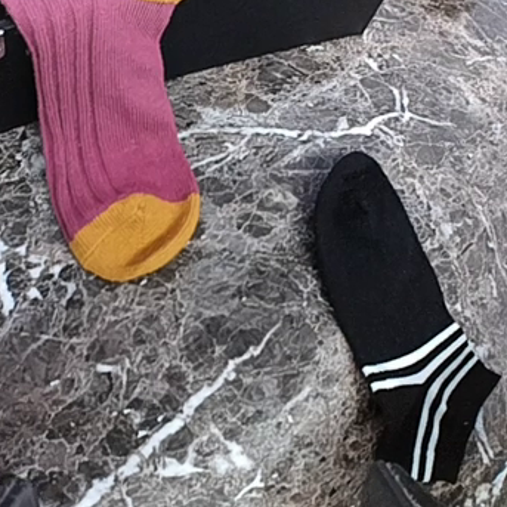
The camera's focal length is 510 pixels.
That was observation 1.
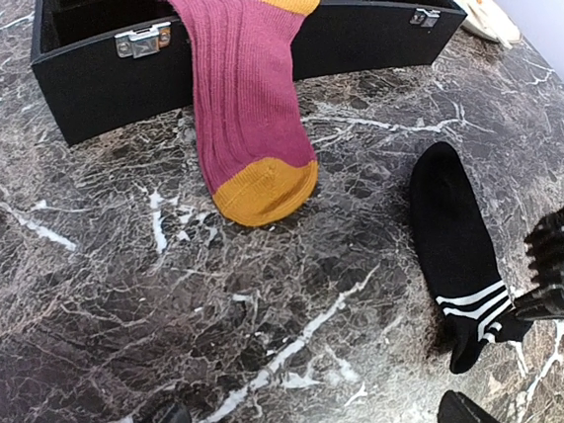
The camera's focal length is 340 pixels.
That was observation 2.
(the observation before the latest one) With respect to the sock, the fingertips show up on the left side of the frame.
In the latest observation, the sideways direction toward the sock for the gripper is right.
